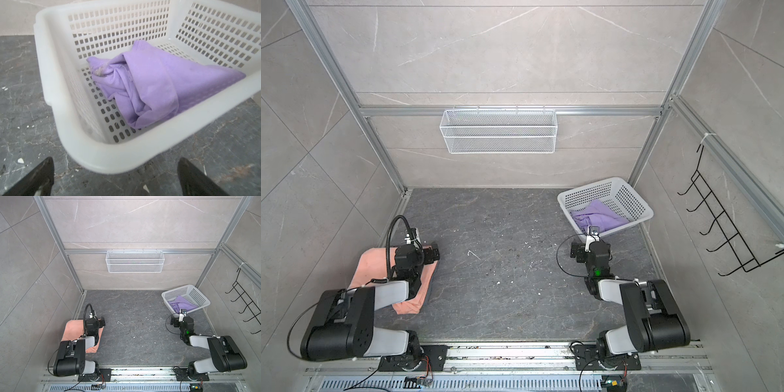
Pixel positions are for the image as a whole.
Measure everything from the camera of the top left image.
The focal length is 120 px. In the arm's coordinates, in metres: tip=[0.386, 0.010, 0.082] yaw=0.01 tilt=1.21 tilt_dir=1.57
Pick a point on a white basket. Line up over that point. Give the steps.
White basket: at (47, 67)
Going straight down, the gripper lands at: (115, 162)
Offset right in the image ≈ -0.066 m
Offset up in the image ≈ 0.071 m
Image right, in the arm's axes = (cos(yaw), sin(yaw)) = (cos(0.01), sin(0.01)) = (1.000, 0.010)
Image up, in the arm's axes = (-sin(yaw), cos(yaw)) = (-0.010, 1.000)
Move = offset right · image right + offset up · image up = -0.066 · (1.000, 0.010) + 0.071 · (-0.010, 1.000) = (-0.067, 0.070) m
New position = tip + move = (0.386, 0.010) + (-0.067, 0.070) = (0.319, 0.080) m
Length of the move = √((-0.067)² + 0.070²) = 0.097 m
Lined up to begin with (within 0.02 m)? 0.097 ≥ 0.02, so no
